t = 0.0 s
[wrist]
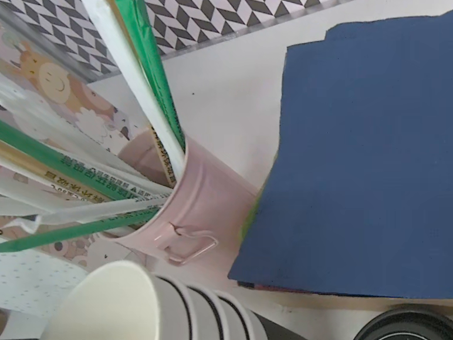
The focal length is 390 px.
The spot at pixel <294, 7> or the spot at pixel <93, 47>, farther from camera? The spot at pixel <93, 47> sits farther back.
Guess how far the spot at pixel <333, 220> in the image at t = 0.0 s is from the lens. The spot at pixel <333, 220> in the image at t = 0.0 s sits about 10.2 in away.
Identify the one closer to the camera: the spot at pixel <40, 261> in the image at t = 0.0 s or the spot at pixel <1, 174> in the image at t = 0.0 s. The spot at pixel <1, 174> in the image at t = 0.0 s is closer.
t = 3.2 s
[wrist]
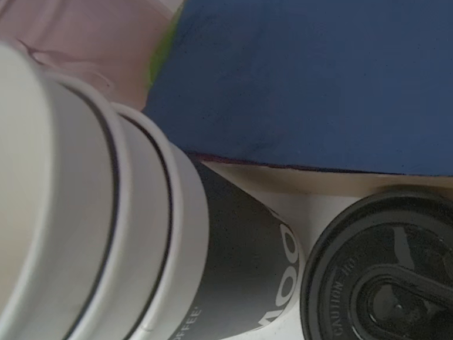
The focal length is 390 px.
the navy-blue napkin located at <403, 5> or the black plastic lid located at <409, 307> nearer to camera The black plastic lid is closer.
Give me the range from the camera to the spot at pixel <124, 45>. Estimated at 9.2 in.
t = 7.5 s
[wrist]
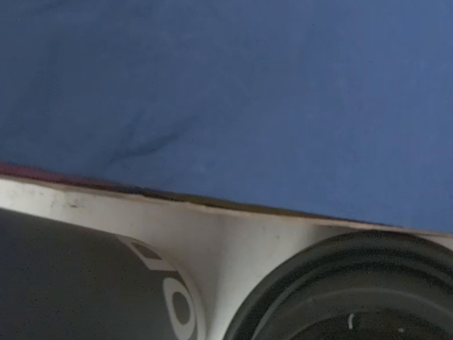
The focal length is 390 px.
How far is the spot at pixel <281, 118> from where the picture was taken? About 3.9 in.
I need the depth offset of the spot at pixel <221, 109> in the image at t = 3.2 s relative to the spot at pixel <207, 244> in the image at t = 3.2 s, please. By about 2.3 in.
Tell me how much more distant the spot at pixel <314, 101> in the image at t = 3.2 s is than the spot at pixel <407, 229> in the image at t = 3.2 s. Close to 1.0 in.
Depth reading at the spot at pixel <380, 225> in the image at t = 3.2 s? That's 5.9 in.
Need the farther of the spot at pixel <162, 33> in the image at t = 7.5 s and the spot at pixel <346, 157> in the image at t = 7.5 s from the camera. That's the spot at pixel <162, 33> in the image at t = 7.5 s.
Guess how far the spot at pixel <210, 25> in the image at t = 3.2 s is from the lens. That's 8.4 in.
